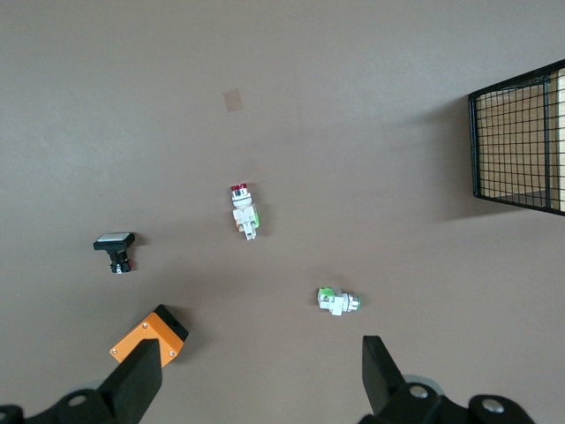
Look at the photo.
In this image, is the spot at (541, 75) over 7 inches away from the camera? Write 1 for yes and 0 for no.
1
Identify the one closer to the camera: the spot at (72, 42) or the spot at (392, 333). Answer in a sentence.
Out of the spot at (72, 42) and the spot at (392, 333), closest to the camera is the spot at (72, 42).
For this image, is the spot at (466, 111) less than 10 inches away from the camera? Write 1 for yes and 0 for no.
0
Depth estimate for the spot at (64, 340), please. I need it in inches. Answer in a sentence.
Looking through the camera, the spot at (64, 340) is about 22.7 inches away.
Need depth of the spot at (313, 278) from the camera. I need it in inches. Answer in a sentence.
The camera depth at the spot at (313, 278) is 21.8 inches.
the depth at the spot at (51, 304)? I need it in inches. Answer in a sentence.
The camera is separated from the spot at (51, 304) by 22.2 inches.
